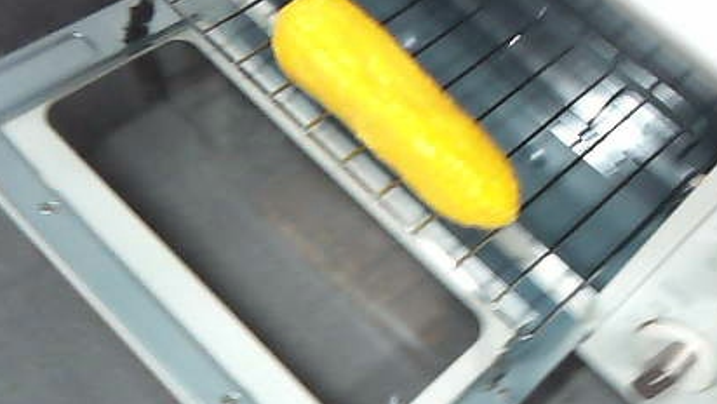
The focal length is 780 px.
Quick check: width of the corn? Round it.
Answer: 0.04 m
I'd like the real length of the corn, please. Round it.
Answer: 0.13 m
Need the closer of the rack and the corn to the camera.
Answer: the corn
